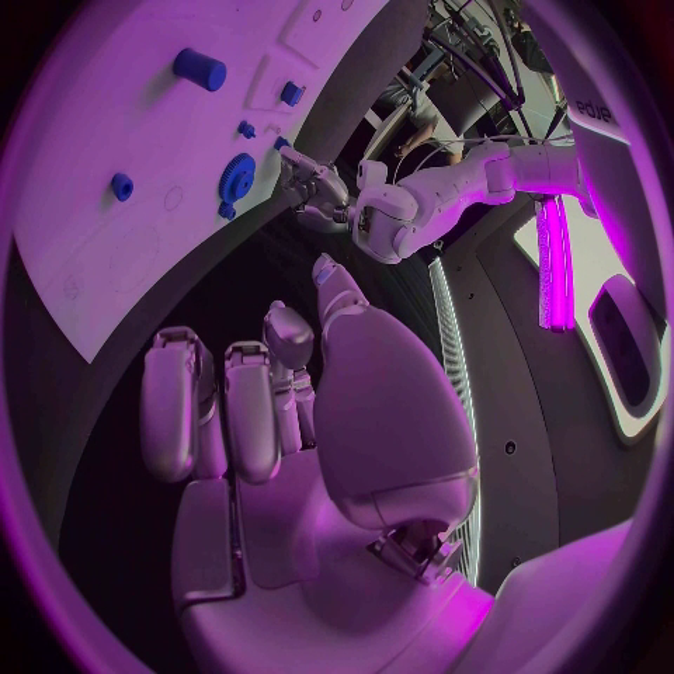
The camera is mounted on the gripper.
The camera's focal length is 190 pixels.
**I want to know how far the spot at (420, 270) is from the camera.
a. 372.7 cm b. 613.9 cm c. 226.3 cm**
c.

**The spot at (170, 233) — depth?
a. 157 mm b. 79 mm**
a.

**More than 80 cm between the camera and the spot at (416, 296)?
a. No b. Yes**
b.

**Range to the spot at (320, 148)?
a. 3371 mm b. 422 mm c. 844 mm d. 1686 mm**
b.

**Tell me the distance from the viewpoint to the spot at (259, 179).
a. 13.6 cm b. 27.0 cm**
b.

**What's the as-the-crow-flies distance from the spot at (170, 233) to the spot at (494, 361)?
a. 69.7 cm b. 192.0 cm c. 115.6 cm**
b.

